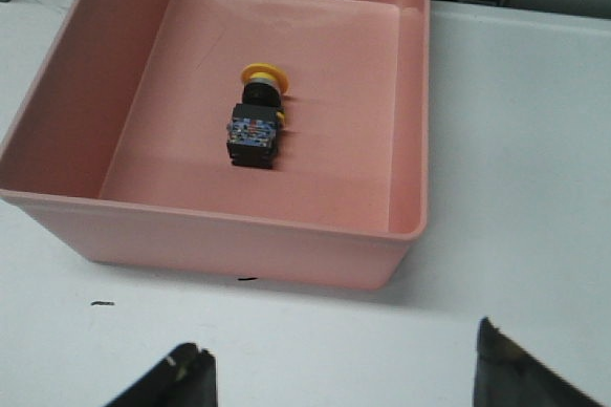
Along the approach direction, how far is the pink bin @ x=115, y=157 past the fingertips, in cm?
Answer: 30.6 centimetres.
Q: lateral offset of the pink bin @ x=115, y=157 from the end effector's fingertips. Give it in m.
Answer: Left by 0.176 metres.
